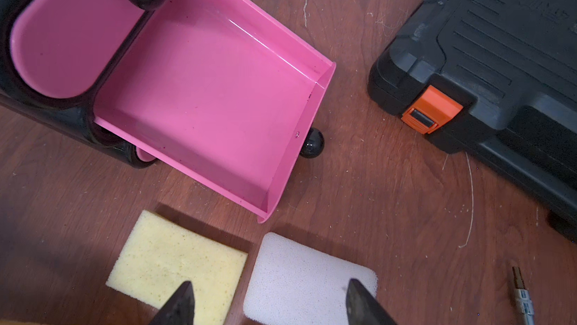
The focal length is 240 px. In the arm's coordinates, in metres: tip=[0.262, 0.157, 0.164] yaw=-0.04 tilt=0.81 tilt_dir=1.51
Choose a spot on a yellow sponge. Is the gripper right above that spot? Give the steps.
Yellow sponge: at (168, 255)
Spot straight below the gripper: (269, 270)
Gap right in the picture ~ -0.099 m
Gap up in the picture ~ 0.011 m
Picture right, in the arm's axes = (cos(yaw), sin(yaw)) = (cos(-0.04), sin(-0.04)) = (0.999, -0.040)
Picture up, in the arm's axes = (-sin(yaw), cos(yaw)) = (0.040, 0.999)
Move = gap right * picture right + gap up * picture up = -0.099 * (0.999, -0.040) + 0.011 * (0.040, 0.999) = (-0.098, 0.015) m
New position = tip + move = (0.262, 0.157) + (-0.098, 0.015) = (0.164, 0.172) m
Distance to move = sqrt((-0.098)**2 + 0.015**2) = 0.099 m
Lined up (within 0.02 m)? 0.099 >= 0.02, so no
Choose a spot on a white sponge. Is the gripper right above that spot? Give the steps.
White sponge: at (296, 294)
Spot straight below the gripper: (269, 270)
Gap right in the picture ~ 0.024 m
Gap up in the picture ~ -0.019 m
Picture right, in the arm's axes = (cos(yaw), sin(yaw)) = (cos(-0.04), sin(-0.04)) = (0.999, -0.040)
Picture up, in the arm's axes = (-sin(yaw), cos(yaw)) = (0.040, 0.999)
Move = gap right * picture right + gap up * picture up = 0.024 * (0.999, -0.040) + (-0.019) * (0.040, 0.999) = (0.023, -0.020) m
New position = tip + move = (0.262, 0.157) + (0.023, -0.020) = (0.285, 0.137) m
Distance to move = sqrt(0.023**2 + (-0.020)**2) = 0.030 m
Lined up (within 0.02 m)? 0.030 >= 0.02, so no
